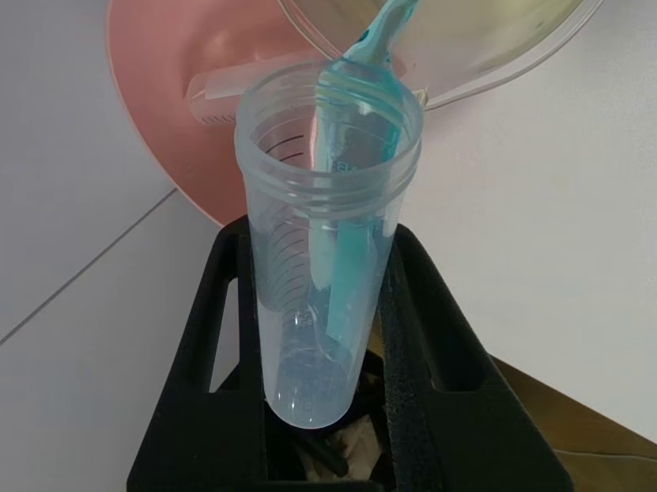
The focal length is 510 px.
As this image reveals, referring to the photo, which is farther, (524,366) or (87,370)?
(87,370)

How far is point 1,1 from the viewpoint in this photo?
23.7 centimetres

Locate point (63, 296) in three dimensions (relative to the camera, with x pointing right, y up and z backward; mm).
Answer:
(-199, -38, -362)

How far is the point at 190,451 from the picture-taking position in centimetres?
6.8

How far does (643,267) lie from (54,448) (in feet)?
1.458

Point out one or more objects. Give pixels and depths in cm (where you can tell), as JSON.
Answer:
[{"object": "pink bowl", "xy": [167, 92], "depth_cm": 26.7}, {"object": "tube", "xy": [326, 210]}, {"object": "beaker", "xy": [484, 44]}]

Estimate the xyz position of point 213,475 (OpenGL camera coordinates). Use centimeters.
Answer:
(-1.5, -3.0, -6.6)

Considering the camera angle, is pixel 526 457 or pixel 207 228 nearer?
pixel 526 457

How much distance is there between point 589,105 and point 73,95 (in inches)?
10.89

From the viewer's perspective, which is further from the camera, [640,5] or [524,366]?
[524,366]

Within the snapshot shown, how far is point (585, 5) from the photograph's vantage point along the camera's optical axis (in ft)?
0.310

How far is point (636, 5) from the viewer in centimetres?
18.9

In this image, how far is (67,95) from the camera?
0.968 feet

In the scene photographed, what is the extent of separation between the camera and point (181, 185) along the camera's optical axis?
0.281m

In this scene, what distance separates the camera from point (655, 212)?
235 millimetres

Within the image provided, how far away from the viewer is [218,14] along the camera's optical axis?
0.246 m

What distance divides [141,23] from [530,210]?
21.0 centimetres

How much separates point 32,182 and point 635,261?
0.333 metres
